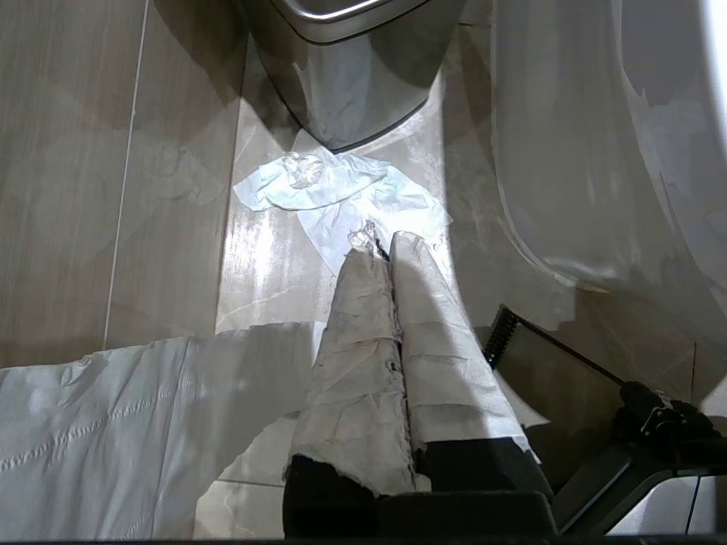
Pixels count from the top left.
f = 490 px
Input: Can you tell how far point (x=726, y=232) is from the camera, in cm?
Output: 23.4 cm
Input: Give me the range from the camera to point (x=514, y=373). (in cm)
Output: 62.5 cm
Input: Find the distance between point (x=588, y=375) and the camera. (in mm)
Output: 619 mm
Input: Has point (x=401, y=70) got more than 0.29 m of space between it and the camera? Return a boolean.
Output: true
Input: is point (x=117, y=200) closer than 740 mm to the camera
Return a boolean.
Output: true
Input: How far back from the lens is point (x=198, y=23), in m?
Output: 0.464 m
